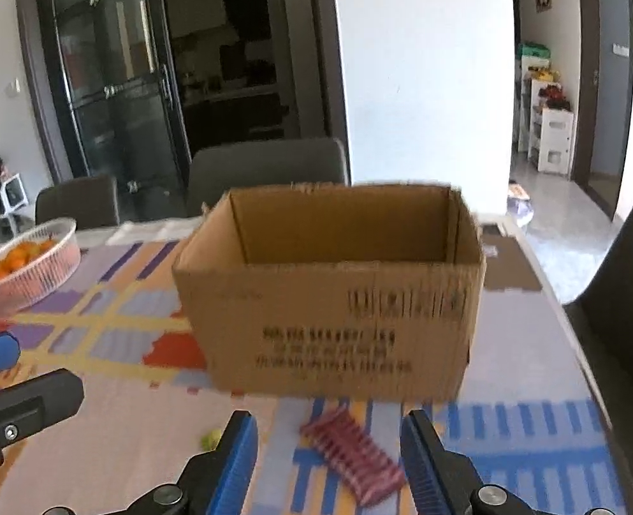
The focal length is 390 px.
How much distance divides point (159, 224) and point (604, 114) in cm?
345.7

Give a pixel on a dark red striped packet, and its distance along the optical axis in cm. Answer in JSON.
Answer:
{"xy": [356, 453], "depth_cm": 28.3}

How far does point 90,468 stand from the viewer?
0.955 feet

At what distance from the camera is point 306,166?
2.704 ft

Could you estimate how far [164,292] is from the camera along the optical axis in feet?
1.794

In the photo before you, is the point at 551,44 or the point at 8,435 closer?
the point at 8,435

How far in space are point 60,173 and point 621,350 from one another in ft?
7.807

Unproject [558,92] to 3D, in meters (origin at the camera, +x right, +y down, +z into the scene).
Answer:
(2.140, -1.580, 2.852)

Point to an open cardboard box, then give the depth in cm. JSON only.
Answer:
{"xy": [336, 309], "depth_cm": 27.9}

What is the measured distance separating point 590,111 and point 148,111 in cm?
329.5

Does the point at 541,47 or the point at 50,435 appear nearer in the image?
the point at 50,435

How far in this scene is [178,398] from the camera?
14.36 inches

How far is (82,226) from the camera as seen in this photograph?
2.936 ft

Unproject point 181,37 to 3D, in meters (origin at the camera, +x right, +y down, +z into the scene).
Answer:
(-1.304, -2.189, 3.267)

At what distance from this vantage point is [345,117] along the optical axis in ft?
4.459

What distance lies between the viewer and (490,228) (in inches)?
24.26

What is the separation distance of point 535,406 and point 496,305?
0.512 feet

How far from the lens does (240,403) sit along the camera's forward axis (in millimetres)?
353

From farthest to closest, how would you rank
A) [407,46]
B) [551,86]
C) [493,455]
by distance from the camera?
[551,86], [407,46], [493,455]
